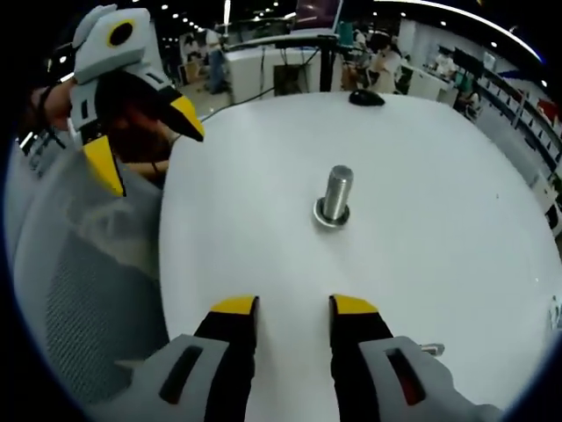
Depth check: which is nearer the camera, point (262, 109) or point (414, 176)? point (414, 176)
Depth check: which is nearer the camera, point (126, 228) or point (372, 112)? point (126, 228)
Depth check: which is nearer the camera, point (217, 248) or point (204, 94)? point (217, 248)
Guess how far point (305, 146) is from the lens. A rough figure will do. 27 centimetres
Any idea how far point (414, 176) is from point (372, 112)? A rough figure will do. 22 centimetres
